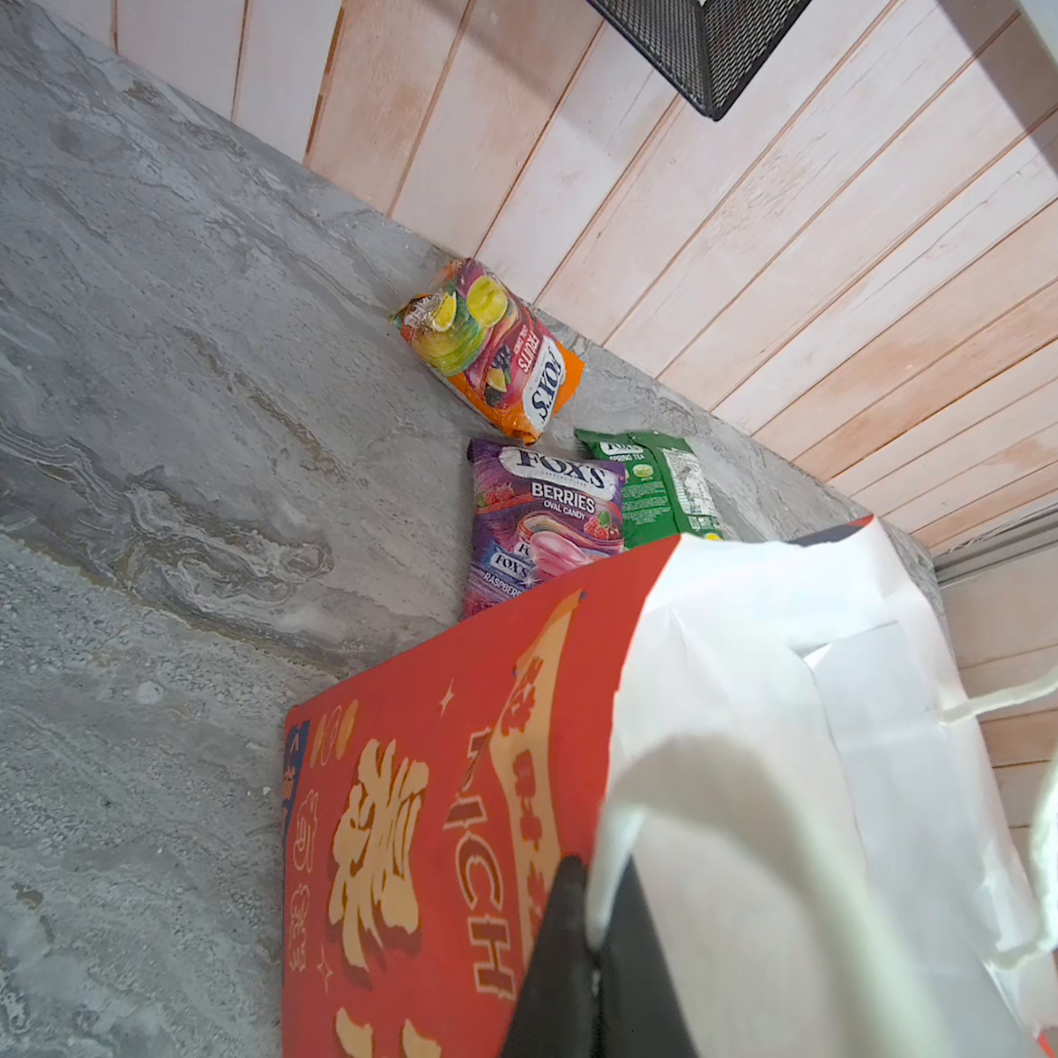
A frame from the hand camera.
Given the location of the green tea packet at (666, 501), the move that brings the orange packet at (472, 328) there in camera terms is 150 millimeters right, 110 millimeters down and 92 millimeters forward.
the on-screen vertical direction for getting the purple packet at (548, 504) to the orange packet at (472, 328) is up
